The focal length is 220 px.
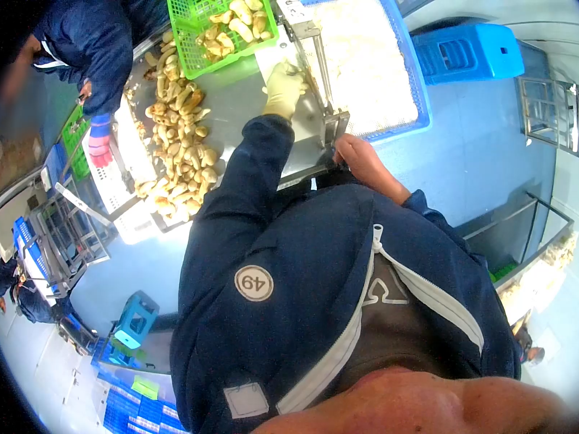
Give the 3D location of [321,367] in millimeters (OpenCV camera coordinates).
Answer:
(17, 94, 115)

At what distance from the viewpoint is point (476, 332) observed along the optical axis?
105mm

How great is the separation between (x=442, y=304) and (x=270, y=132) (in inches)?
13.31

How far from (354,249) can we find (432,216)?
235 millimetres

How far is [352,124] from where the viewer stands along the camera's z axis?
694 millimetres

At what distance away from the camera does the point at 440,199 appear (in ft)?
4.325

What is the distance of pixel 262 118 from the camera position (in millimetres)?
361

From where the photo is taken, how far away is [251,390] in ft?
0.375

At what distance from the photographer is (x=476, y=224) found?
1382 millimetres

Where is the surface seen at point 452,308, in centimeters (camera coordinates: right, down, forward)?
(11.0, 6.4, 11.3)

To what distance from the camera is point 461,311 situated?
4.36 inches

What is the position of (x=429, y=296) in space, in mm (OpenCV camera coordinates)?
(97, 57, 126)

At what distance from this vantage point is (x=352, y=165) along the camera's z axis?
38.2 cm

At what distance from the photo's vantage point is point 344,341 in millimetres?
122

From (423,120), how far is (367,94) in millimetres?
235

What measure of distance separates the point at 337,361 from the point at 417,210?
0.294 metres
